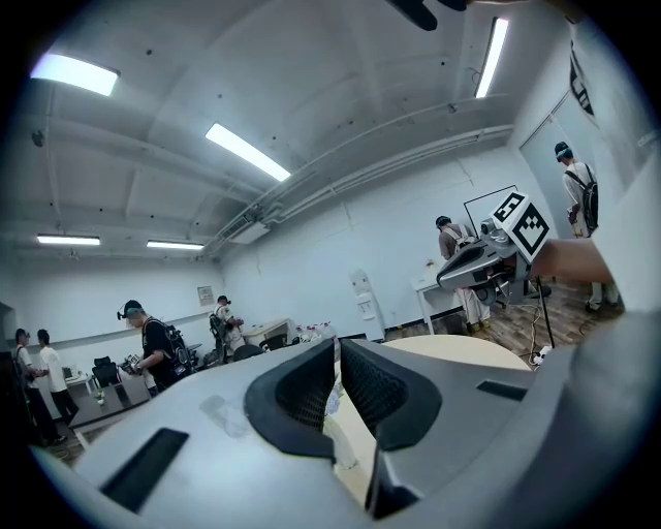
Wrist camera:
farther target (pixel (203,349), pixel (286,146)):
pixel (203,349)
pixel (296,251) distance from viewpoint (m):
3.29
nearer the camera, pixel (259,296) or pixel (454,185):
pixel (454,185)
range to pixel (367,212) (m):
2.79
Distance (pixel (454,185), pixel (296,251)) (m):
3.35
